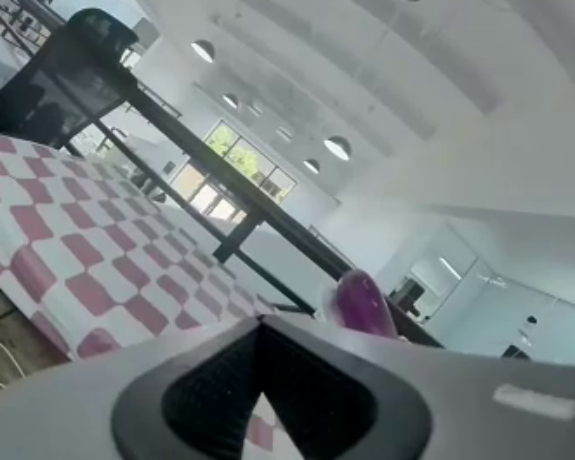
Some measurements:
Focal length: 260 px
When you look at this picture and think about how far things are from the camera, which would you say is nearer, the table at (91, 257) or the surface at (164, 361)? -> the surface at (164, 361)
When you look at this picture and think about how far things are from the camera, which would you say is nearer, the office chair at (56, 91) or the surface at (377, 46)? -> the office chair at (56, 91)
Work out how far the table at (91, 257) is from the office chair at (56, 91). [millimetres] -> About 805 millimetres, straight-line.
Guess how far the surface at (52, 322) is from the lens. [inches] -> It's about 12.5 inches away.
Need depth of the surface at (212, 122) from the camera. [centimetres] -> 560.2 centimetres from the camera.
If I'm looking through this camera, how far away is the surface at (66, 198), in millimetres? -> Roughly 493 millimetres from the viewpoint.
